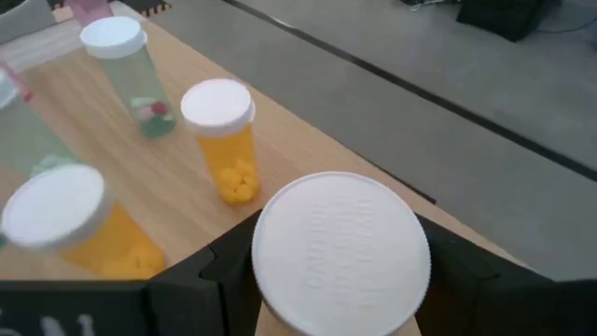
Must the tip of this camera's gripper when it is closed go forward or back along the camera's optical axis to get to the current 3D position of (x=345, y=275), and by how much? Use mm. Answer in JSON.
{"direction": "back", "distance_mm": 39}

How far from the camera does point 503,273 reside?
0.061 meters

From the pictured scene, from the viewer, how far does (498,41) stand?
204.0cm

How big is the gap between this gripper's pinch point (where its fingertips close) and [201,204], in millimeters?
77

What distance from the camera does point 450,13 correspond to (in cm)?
223.7

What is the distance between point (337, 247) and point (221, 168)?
0.075 m

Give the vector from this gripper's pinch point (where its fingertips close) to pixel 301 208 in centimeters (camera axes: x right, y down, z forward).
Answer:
(-1.1, -0.8, -3.0)

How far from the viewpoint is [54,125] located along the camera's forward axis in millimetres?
187

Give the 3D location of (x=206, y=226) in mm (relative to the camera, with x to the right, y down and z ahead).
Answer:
(-47, 28, 148)

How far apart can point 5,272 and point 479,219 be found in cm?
141.3

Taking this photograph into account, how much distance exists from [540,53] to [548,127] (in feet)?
2.395

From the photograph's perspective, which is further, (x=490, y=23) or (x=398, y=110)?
(x=490, y=23)

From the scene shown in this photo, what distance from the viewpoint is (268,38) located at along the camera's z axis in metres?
1.999

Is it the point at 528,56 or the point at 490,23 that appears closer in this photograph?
the point at 528,56

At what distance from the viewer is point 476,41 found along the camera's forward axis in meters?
2.032

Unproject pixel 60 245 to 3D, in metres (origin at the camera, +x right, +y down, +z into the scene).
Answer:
(-0.066, 0.020, 0.081)

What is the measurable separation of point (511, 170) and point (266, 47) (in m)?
1.546

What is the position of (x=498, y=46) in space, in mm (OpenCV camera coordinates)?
(1322, -829, 2008)

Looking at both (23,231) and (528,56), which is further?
(528,56)

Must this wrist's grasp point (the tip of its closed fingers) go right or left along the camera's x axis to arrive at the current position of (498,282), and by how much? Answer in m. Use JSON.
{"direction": "right", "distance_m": 0.027}

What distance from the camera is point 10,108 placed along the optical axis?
120mm

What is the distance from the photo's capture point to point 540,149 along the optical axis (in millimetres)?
1470

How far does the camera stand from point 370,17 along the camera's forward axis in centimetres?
217.5

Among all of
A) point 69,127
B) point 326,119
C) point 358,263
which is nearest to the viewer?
point 358,263

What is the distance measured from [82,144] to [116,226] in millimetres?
114

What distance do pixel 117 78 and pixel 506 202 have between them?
4.957 feet

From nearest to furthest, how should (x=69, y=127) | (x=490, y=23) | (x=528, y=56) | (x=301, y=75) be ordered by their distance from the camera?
(x=69, y=127)
(x=301, y=75)
(x=528, y=56)
(x=490, y=23)
